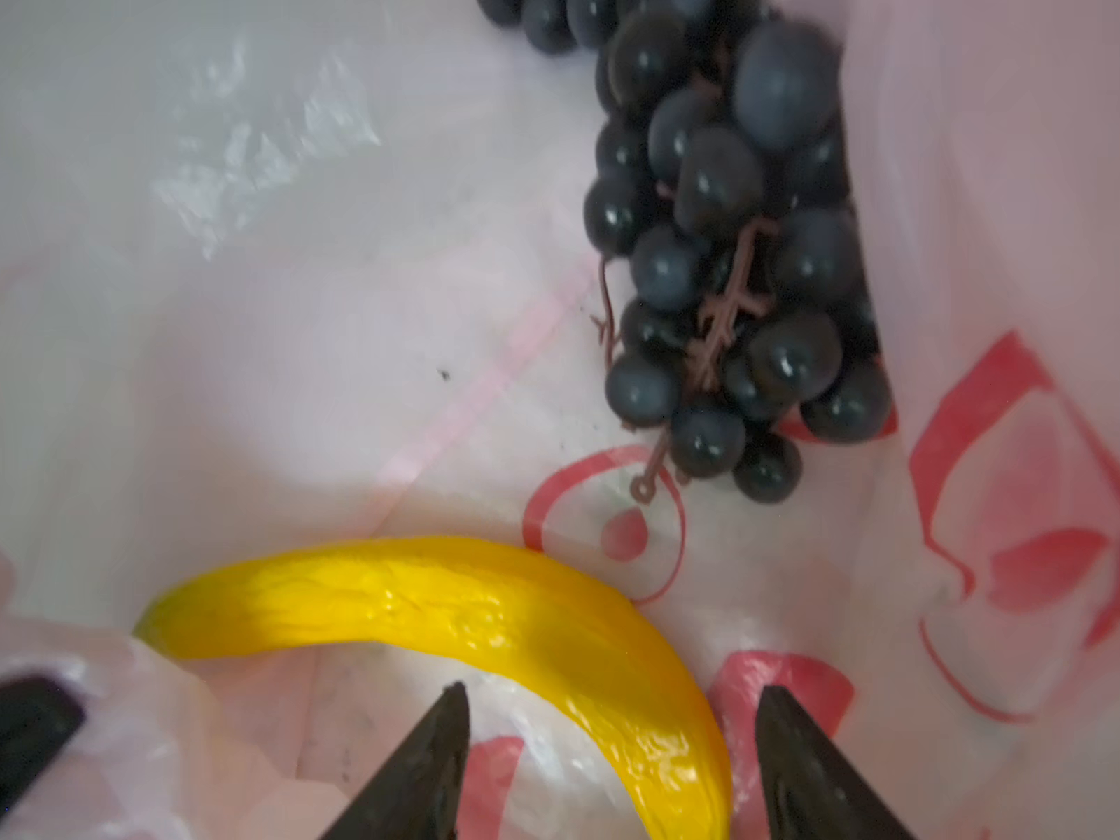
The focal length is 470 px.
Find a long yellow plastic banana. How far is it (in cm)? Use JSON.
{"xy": [474, 602], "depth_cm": 12.0}
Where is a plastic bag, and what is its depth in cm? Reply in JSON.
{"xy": [274, 302], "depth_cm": 16.4}
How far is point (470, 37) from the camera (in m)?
0.156
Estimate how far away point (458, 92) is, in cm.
15.6
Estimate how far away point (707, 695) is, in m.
0.138
